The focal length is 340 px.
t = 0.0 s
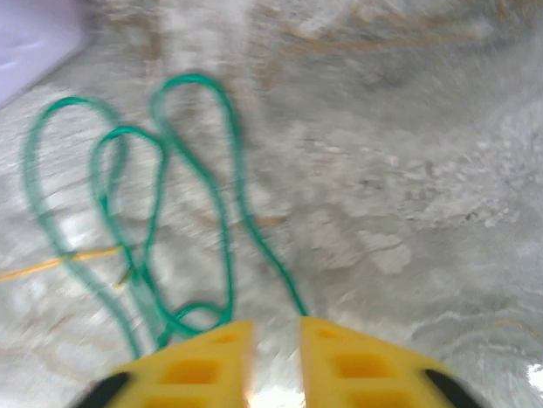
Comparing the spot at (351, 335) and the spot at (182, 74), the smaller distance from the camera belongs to the spot at (351, 335).
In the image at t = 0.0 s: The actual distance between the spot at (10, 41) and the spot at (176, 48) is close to 2 in.
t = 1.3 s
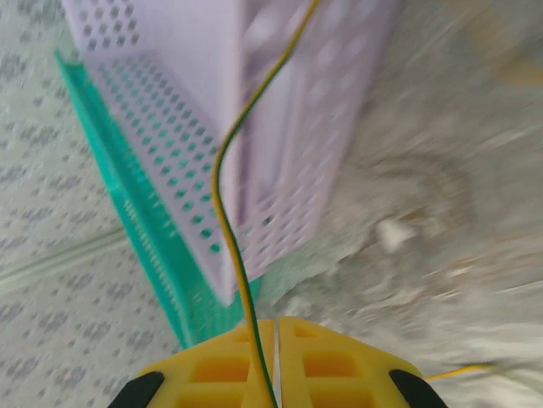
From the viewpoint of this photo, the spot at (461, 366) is 7 in away.
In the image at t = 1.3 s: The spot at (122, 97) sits 13 in from the camera.
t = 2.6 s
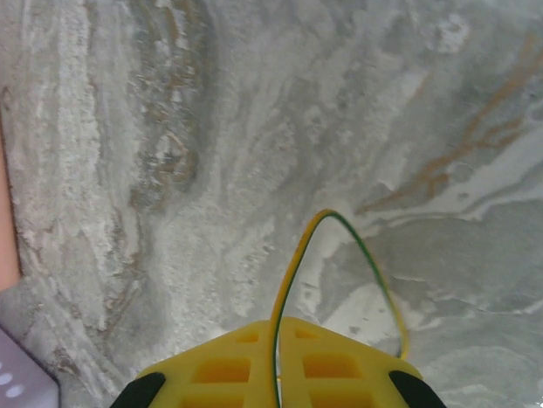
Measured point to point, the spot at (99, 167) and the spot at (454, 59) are 6 in apart.
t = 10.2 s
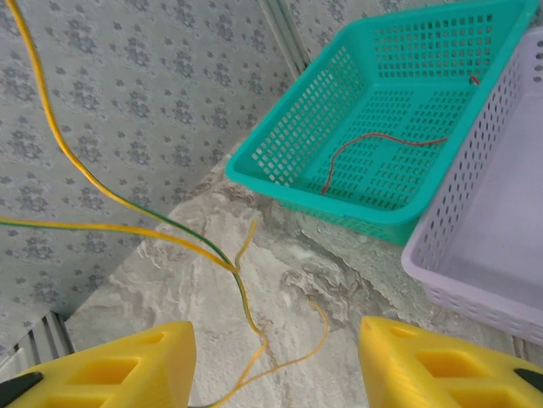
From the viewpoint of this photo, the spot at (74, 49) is 21 in away.
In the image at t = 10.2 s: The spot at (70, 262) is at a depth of 24 in.
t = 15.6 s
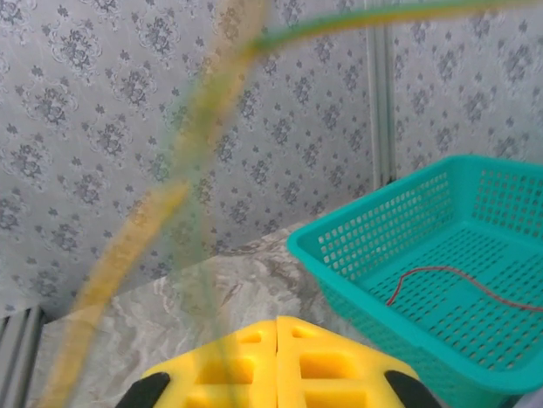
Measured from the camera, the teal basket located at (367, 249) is 18 in away.
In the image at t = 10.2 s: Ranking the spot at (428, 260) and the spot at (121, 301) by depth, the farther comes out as the spot at (121, 301).
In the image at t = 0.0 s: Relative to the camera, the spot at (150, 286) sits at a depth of 5 in.
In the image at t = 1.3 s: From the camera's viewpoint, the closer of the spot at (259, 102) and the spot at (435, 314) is the spot at (259, 102).
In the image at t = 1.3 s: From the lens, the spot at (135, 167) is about 11 in away.
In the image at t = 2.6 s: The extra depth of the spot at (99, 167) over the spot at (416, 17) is 3 in.
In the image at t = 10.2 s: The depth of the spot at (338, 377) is 13 in.
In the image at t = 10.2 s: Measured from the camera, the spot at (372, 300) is 14 in away.
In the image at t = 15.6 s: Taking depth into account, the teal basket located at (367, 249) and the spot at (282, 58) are 15 in apart.
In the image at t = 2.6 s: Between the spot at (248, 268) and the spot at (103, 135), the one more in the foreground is the spot at (248, 268).
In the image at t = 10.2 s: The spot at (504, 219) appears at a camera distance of 13 in.
